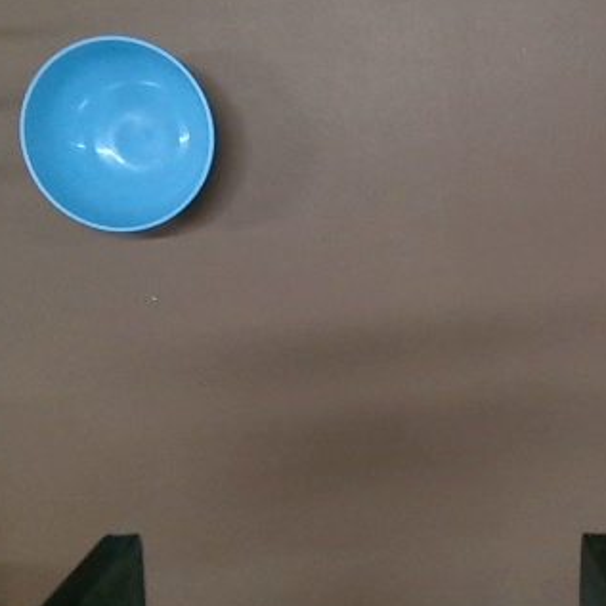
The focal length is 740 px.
Edge to edge, the round blue bowl spans 13.0 centimeters.
From the viewpoint of this photo, the round blue bowl is 55.1 centimeters away.
